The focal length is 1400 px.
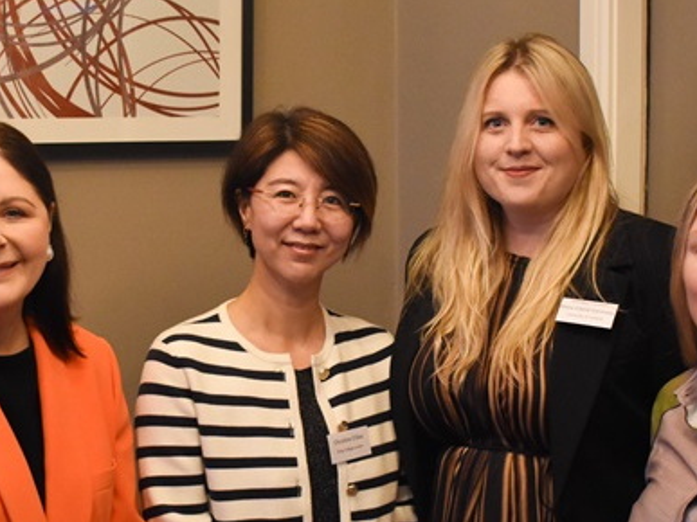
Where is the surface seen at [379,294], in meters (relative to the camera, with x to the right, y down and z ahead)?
(0.08, 0.08, 3.56)

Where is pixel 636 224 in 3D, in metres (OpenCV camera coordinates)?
(0.47, -0.06, 2.36)

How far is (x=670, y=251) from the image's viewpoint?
2.34 m

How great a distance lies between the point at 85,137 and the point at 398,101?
877 millimetres

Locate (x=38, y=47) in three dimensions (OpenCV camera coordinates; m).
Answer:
(-0.66, -0.45, 2.96)

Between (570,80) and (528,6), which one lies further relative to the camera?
(528,6)

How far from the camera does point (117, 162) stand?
3.09 m

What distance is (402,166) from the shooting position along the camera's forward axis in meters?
3.55

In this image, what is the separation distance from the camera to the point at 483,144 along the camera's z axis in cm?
239

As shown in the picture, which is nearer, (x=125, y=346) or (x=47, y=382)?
(x=47, y=382)

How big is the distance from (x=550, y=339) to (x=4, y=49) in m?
1.35

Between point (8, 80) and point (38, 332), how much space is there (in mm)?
937

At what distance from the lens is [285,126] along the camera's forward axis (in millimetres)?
2352

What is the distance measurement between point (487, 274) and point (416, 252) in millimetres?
221

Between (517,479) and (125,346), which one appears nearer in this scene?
(517,479)

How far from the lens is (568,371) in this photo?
2.23m

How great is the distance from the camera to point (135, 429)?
7.49ft

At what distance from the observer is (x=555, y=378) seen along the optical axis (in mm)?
2230

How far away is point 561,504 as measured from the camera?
2205 millimetres

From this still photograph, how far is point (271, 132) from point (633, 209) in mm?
1072

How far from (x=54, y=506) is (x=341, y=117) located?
1.65m
